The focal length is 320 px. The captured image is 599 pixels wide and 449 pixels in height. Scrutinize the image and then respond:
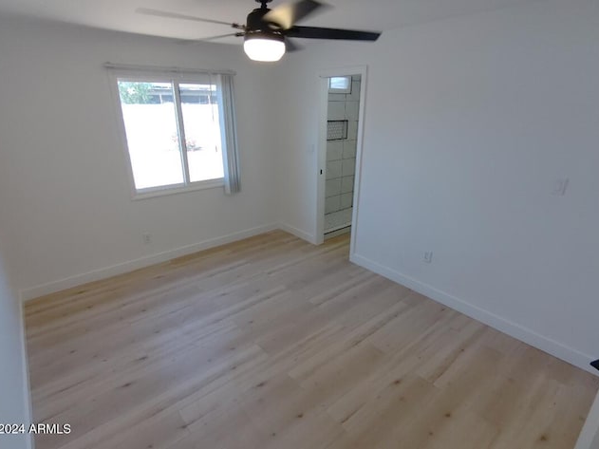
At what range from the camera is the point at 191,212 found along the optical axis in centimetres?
405

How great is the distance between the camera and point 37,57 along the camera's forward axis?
2742mm

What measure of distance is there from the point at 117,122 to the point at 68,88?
1.54 feet

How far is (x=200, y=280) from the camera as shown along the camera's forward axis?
3.49 meters

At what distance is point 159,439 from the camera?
180 cm

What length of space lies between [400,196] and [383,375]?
1730mm

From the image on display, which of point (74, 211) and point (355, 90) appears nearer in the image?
point (74, 211)

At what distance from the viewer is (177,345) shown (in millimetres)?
2529

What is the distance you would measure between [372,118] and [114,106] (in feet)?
8.60

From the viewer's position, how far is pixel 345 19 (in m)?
2.48

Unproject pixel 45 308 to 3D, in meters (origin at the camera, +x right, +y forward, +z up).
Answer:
(-2.39, 2.98, -0.78)

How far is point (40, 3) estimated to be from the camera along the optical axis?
2119mm

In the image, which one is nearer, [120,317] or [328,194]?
[120,317]

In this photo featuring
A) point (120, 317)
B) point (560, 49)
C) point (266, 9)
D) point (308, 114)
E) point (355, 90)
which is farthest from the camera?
point (355, 90)

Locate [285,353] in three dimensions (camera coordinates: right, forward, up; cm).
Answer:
(-11, 244, -99)

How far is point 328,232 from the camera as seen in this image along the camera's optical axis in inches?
188

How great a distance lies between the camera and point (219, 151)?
4.12 m

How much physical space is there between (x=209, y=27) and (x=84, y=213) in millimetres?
2194

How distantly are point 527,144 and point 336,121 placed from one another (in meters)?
3.11

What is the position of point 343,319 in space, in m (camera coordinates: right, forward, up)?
(0.39, 2.84, -0.85)

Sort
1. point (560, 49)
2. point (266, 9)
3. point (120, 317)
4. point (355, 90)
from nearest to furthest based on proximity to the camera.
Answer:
point (266, 9) → point (560, 49) → point (120, 317) → point (355, 90)

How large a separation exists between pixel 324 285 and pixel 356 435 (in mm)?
1670

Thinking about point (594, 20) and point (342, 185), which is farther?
point (342, 185)
